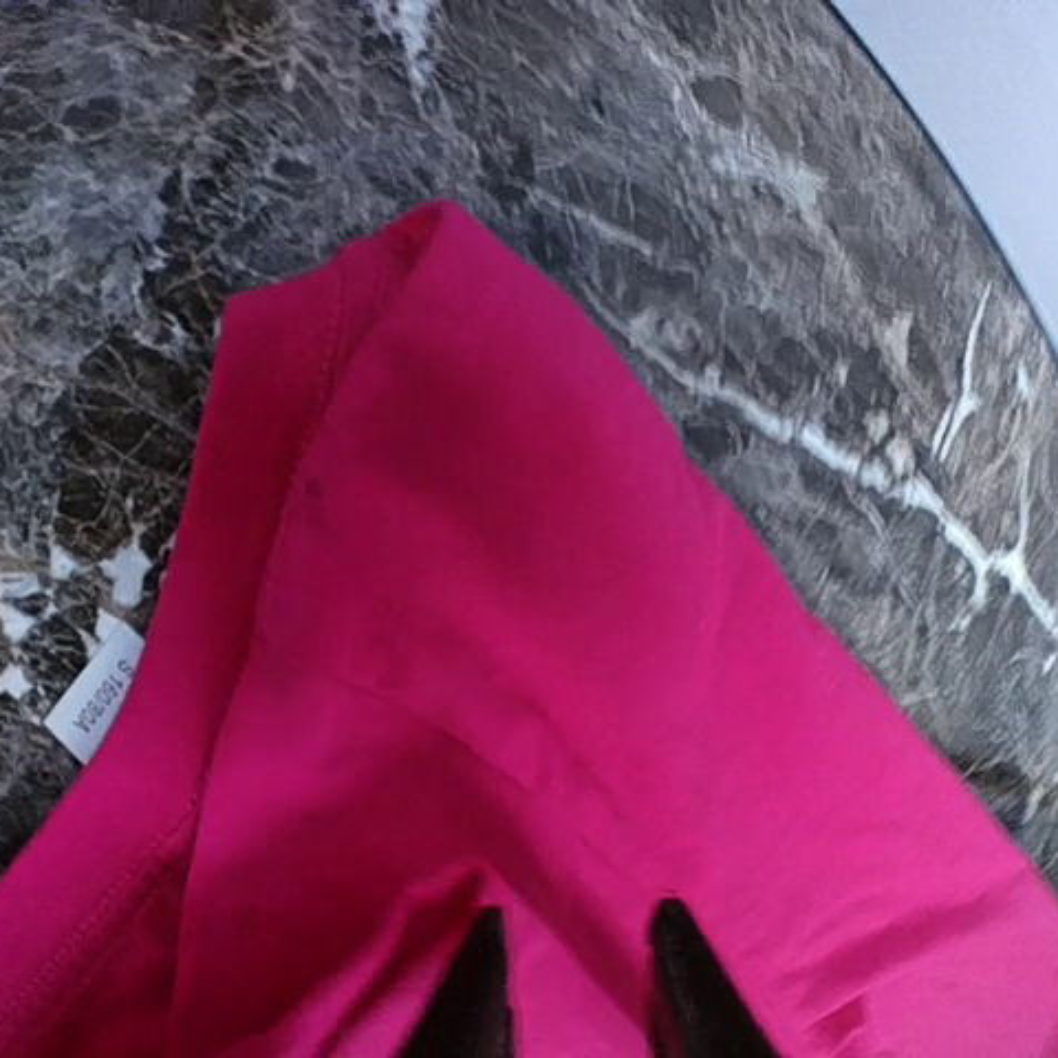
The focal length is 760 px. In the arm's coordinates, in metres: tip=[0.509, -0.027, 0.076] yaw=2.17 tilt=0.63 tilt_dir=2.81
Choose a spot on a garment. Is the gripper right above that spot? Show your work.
Garment: at (479, 660)
Where the gripper would land: (448, 808)
Error right in the image: about 0.008 m
Error up in the image: about 0.029 m
Image right, in the arm's axes = (cos(yaw), sin(yaw)) = (cos(2.17), sin(2.17)) = (-0.564, 0.826)
Image up, in the arm's axes = (-sin(yaw), cos(yaw)) = (-0.826, -0.564)
Move = error right * image right + error up * image up = 0.008 * (-0.564, 0.826) + 0.029 * (-0.826, -0.564) = (-0.028, -0.010) m
Target = tip + move = (0.509, -0.027) + (-0.028, -0.010) = (0.481, -0.037) m
Distance to move = sqrt((-0.028)^2 + (-0.010)^2) = 0.030 m
Lined up (within 0.02 m)? 0.030 >= 0.02, so no
